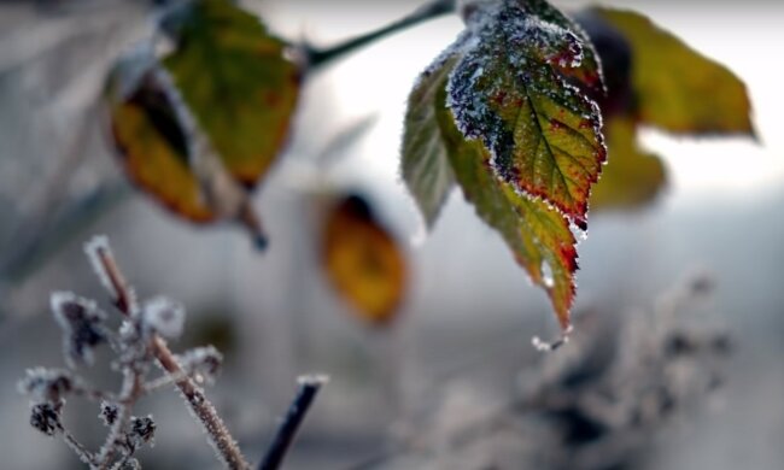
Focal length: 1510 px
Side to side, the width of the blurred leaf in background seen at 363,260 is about 2.8cm.
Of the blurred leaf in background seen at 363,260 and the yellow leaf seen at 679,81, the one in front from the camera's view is the yellow leaf.
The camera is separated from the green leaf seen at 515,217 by 25.0cm.
